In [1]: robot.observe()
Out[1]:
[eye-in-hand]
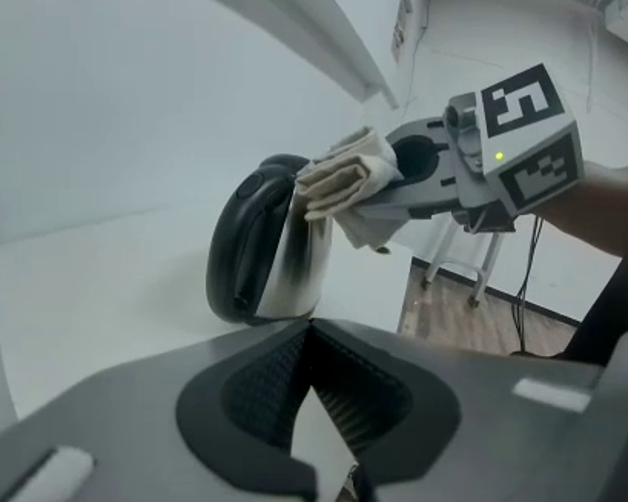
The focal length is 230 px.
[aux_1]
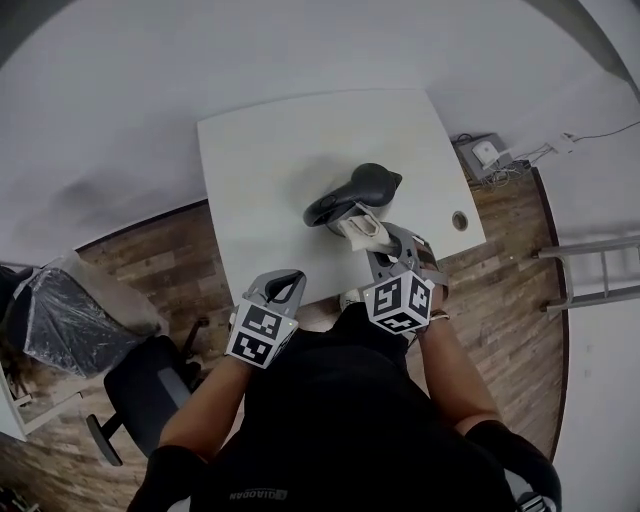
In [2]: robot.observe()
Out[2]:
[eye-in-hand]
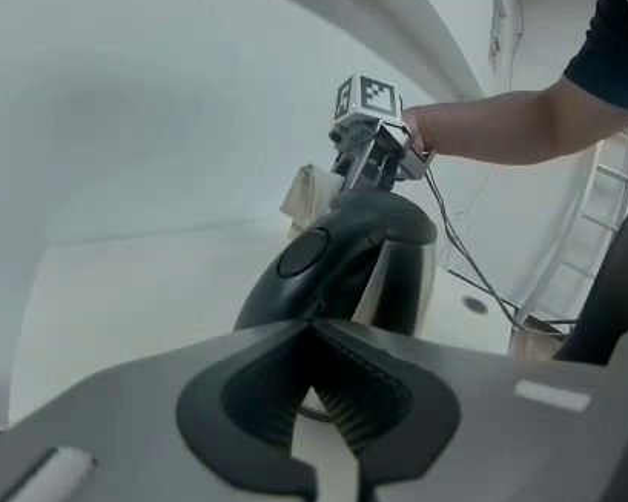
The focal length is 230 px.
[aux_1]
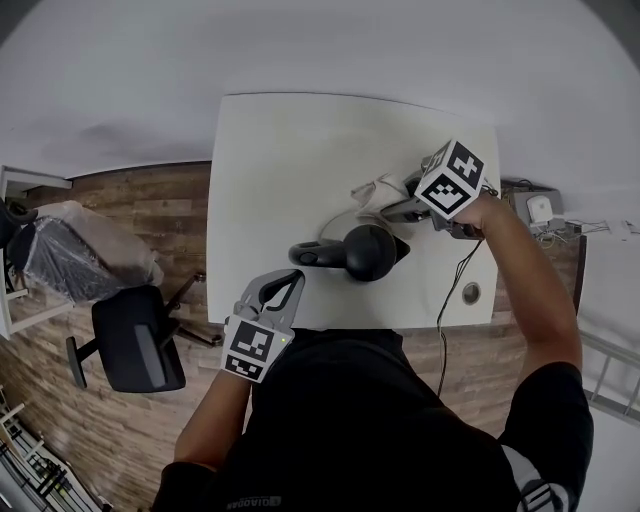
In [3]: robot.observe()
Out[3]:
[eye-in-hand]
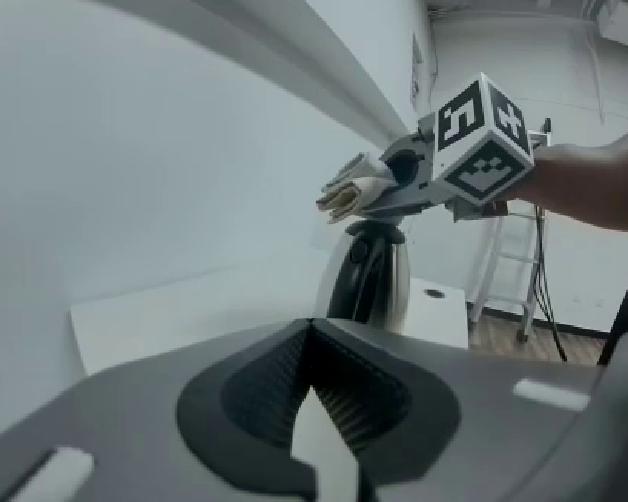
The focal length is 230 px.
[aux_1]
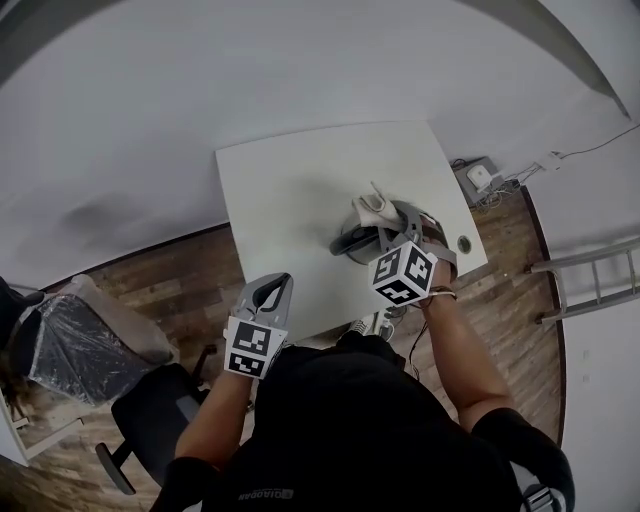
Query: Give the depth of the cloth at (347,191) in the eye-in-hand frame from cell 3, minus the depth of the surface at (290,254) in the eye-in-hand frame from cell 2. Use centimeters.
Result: 11.9
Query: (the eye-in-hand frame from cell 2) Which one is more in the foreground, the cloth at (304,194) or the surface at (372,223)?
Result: surface at (372,223)
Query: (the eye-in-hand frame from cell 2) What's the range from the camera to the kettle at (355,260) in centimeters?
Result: 13.0
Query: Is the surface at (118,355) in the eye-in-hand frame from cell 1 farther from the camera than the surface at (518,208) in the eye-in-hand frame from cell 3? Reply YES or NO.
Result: NO
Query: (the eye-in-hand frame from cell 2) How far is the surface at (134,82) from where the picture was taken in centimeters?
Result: 25.6
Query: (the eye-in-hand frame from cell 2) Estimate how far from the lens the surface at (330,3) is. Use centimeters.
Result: 35.7
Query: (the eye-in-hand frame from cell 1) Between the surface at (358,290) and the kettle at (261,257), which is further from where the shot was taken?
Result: surface at (358,290)
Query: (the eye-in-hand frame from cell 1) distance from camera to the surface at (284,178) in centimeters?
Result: 22.7
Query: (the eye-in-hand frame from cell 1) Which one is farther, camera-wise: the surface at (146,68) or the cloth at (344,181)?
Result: surface at (146,68)
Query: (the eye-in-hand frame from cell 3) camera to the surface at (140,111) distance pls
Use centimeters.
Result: 31.3
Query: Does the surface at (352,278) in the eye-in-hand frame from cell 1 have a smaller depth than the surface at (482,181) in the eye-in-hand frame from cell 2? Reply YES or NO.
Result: YES
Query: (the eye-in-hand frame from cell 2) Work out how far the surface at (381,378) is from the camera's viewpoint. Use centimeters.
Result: 6.8
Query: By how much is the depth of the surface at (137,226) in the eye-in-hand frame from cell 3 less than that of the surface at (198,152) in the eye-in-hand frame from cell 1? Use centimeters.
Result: 14.6
